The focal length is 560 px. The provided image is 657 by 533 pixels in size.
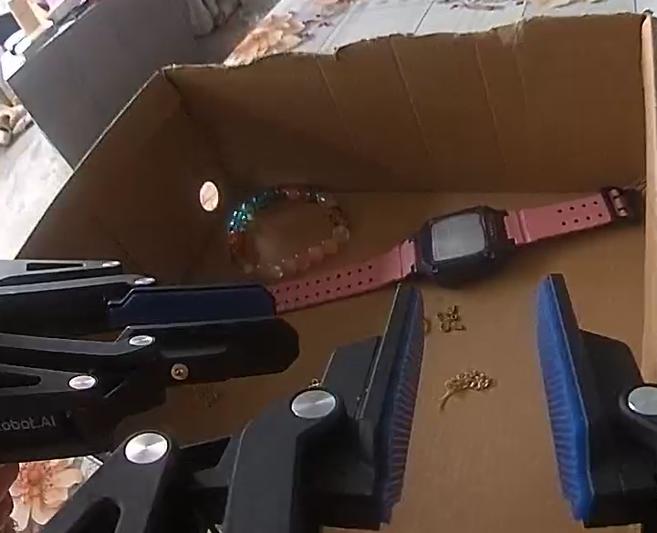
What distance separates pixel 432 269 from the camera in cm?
28.6

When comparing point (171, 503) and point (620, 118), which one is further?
point (620, 118)

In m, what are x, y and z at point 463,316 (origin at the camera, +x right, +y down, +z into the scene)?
(0.067, 0.026, 0.278)

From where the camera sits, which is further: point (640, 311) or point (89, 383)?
point (640, 311)

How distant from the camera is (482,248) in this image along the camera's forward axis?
27.8 cm

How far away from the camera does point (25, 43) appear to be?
4.570ft

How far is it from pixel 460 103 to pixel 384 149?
2.47 inches

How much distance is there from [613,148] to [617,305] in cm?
8.1

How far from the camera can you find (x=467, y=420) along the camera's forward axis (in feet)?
0.81

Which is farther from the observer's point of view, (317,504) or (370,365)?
(370,365)

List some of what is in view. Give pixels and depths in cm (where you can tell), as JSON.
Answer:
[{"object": "pink-strapped watch", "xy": [464, 246], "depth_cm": 28.4}, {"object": "coloured bead bracelet", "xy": [286, 230]}, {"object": "open cardboard box", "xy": [651, 199]}]

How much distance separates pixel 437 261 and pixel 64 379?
0.663 ft

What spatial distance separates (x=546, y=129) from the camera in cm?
26.2

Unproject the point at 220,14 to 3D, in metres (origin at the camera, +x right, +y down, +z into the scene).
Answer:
(-0.433, -0.886, 1.881)

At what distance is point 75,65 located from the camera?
143.8cm

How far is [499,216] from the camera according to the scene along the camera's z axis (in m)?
0.29

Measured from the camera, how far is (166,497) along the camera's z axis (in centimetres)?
7.1

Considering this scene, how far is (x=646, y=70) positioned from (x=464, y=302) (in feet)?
0.48
